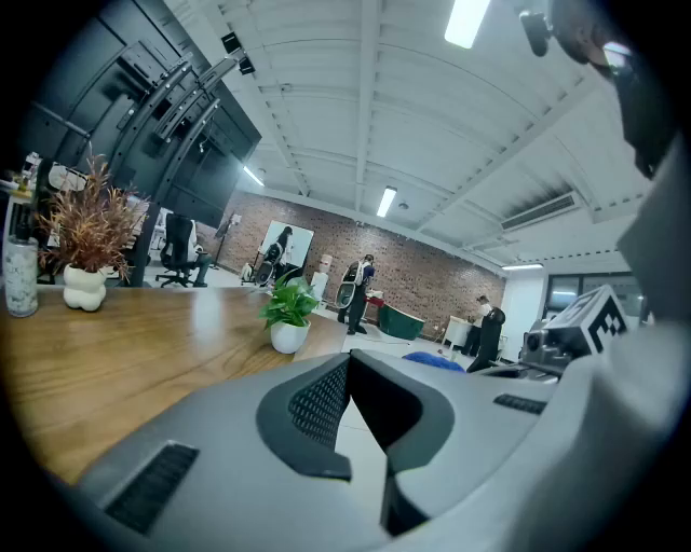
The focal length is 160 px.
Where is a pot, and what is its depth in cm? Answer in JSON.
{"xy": [286, 336], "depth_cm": 36.6}
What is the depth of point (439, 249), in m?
4.203
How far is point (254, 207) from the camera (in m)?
4.060
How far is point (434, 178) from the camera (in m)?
2.312
